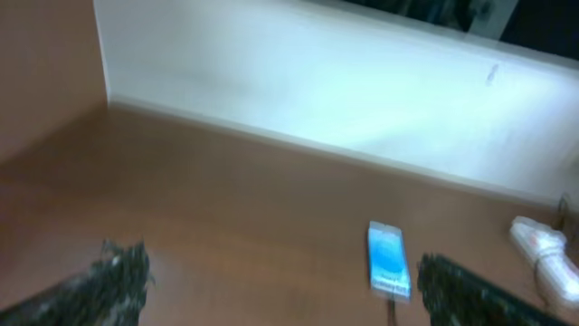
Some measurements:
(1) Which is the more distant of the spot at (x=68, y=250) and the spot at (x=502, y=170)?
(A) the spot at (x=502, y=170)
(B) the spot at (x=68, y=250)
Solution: (A) the spot at (x=502, y=170)
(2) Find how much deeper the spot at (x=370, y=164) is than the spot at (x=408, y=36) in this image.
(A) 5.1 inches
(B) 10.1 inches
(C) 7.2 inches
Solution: (C) 7.2 inches
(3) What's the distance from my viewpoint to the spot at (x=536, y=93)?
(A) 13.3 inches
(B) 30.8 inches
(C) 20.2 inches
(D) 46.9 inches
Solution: (B) 30.8 inches
